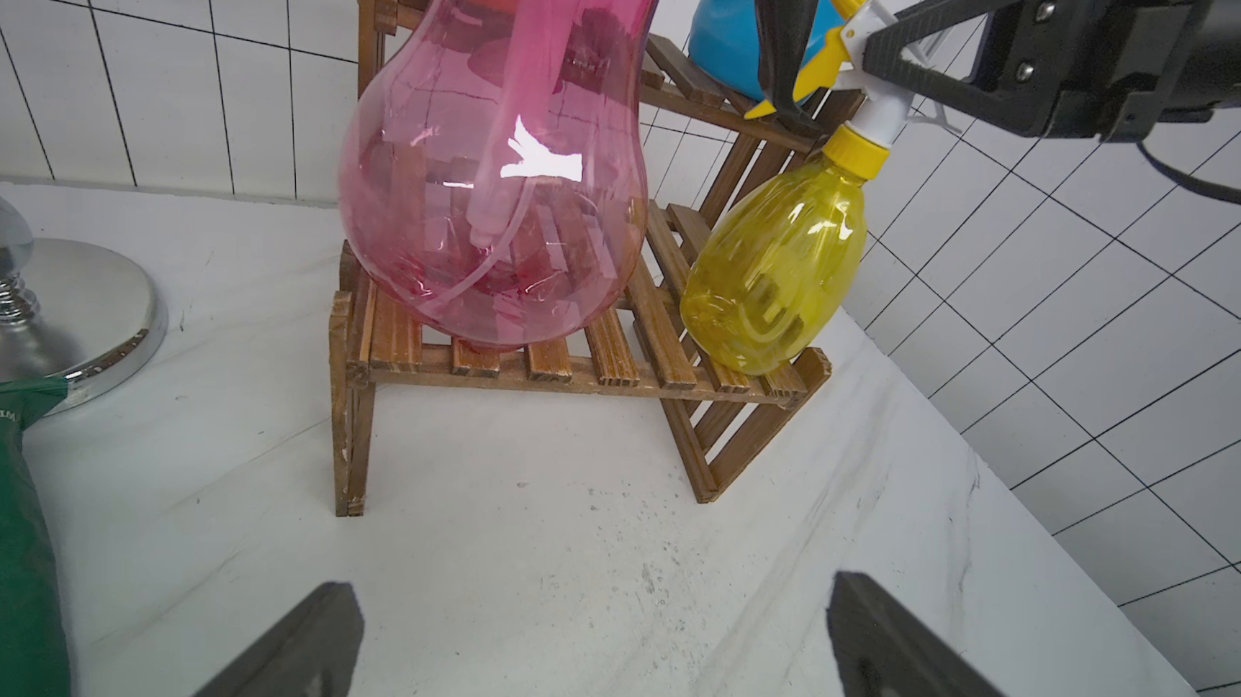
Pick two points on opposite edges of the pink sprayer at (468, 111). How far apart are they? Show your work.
Actual span ≈ 11.4 cm
Edges: (359, 102), (638, 125)
Apparent span = √((638 - 359)² + (125 - 102)²) = 280 px
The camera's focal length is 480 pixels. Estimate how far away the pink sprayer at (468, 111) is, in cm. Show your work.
Distance = focal length · actual span / apparent span = 480 · 11.4 / 280 = 19.5 cm
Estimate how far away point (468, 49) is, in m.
0.17
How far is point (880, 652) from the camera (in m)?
0.08
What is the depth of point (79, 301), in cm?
33.0
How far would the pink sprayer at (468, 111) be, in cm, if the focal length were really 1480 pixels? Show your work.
Distance = focal length · actual span / apparent span = 1480 · 11.4 / 280 = 60.3 cm
